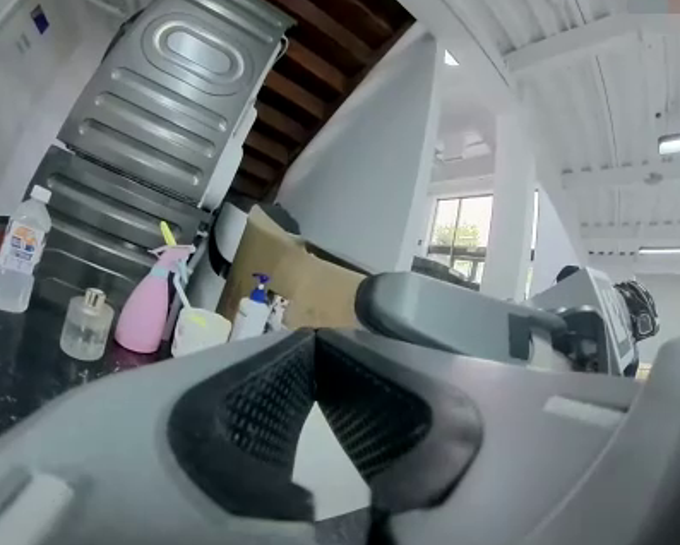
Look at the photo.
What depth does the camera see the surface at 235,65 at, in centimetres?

65.0

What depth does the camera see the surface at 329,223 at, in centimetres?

171.0

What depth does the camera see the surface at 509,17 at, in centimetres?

105.1

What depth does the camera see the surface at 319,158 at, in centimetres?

212.3

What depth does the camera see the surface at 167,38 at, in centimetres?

49.4

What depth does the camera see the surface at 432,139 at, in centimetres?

123.2

